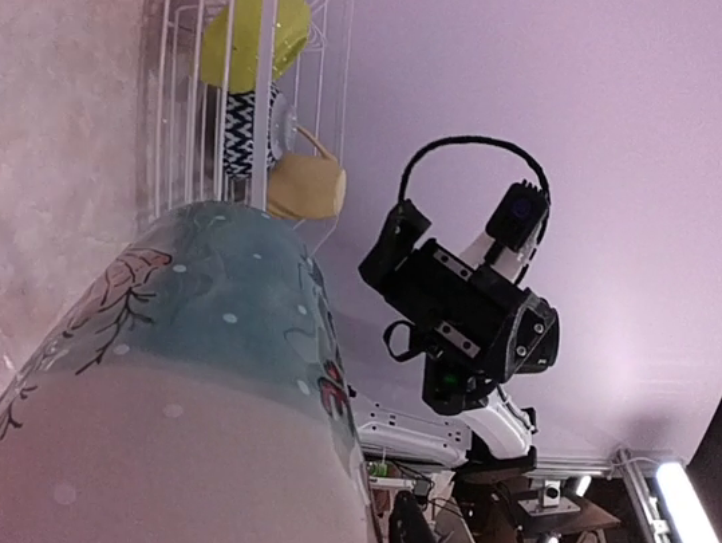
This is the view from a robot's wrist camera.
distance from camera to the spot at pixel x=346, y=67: 66 centimetres.
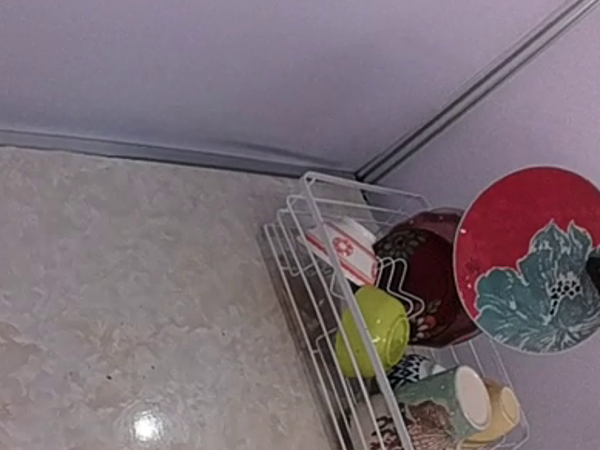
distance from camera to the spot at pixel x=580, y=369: 77 centimetres.
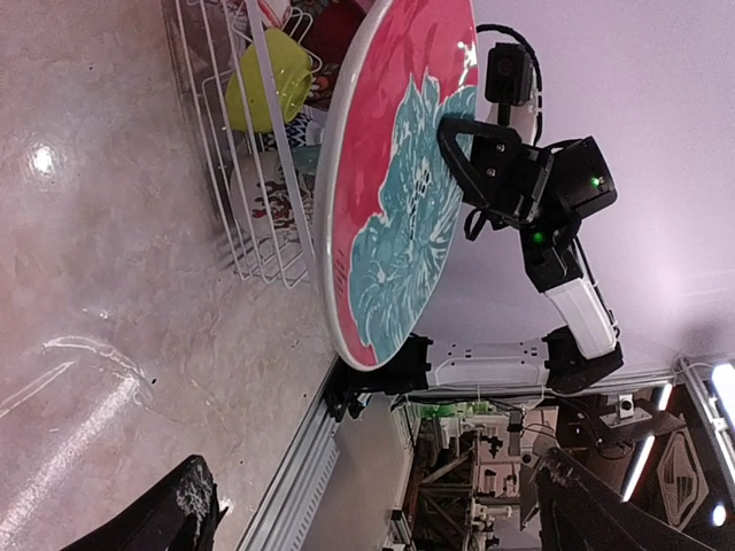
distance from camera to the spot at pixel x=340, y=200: 13 centimetres.
